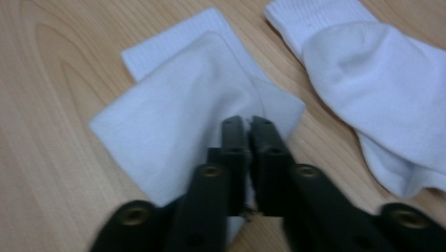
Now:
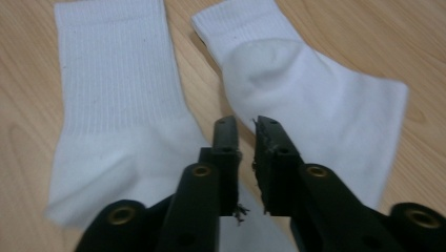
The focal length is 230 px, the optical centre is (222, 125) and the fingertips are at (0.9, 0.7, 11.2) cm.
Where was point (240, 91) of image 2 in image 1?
[329, 77]
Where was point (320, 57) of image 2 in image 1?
[409, 39]
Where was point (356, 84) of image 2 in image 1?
out of view
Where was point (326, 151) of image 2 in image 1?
[429, 140]
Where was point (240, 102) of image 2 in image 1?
[329, 88]
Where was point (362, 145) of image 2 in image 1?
out of view
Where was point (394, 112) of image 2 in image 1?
out of view
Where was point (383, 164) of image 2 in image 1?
out of view
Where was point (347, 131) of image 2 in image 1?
out of view
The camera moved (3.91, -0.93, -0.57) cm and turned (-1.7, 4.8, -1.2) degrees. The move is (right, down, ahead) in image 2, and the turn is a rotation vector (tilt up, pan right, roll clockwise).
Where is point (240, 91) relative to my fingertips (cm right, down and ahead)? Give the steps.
In image 1: (329, 77)
Lens distortion: small
Without the rotation = (329, 77) rotated by (1.7, -4.8, 1.2) degrees = (308, 74)
Shift in x = 308 - 240 = 68 px
Pixels from centre = 308 - 222 = 86 px
Depth = (focal length · move right - pixels from centre · move ahead) / shift = (230 · 3.91 - 86 · (-0.57)) / 68 = (899.3 - (-49.02)) / 68 = 948.32 / 68 = 13.9 cm
Right of the camera = (x - centre x) · depth / focal length = (240 - 222) · 13.9 / 230 = 1.1 cm
Down from the camera = (y - centre y) · depth / focal length = (91 - 125) · 13.9 / 230 = -2.1 cm
Offset = (right, down, depth) - fingertips = (1.1, -2.1, 13.9) - (0.9, 0.7, 11.2) = (0.2, -2.8, 2.7) cm
Between the fingers? no
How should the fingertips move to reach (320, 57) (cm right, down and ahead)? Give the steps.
In image 1: (409, 39)
Lens distortion: small
Without the rotation = (409, 39) rotated by (1.7, -4.8, 1.2) degrees = (382, 40)
Shift in x = 382 - 320 = 62 px
Pixels from centre = 382 - 222 = 160 px
Depth = (focal length · move right - pixels from centre · move ahead) / shift = (230 · 3.91 - 160 · (-0.57)) / 62 = (899.3 - (-91.2)) / 62 = 990.5 / 62 = 16.0 cm
Right of the camera = (x - centre x) · depth / focal length = (320 - 222) · 16.0 / 230 = 6.8 cm
Down from the camera = (y - centre y) · depth / focal length = (57 - 125) · 16.0 / 230 = -4.7 cm
Offset = (right, down, depth) - fingertips = (6.8, -4.7, 16.0) - (0.9, 0.7, 11.2) = (5.9, -5.4, 4.8) cm
Between the fingers? no
